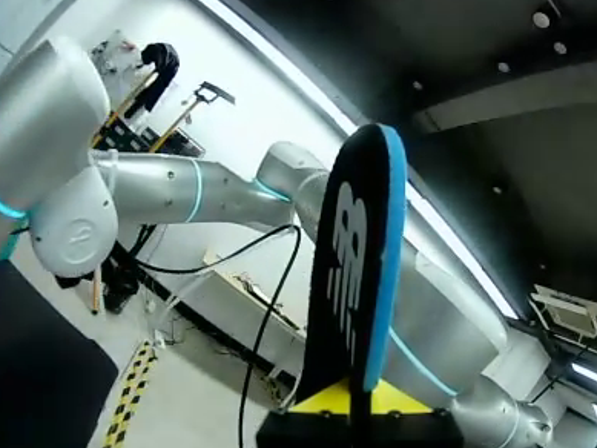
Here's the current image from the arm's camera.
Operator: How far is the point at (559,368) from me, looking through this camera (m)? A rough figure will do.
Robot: 3.39
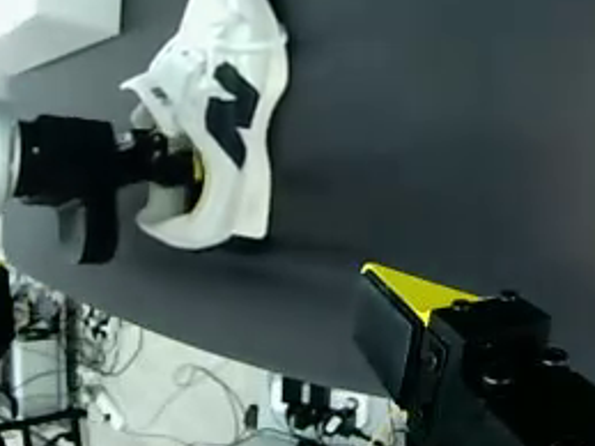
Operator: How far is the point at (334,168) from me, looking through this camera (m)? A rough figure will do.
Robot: 0.45
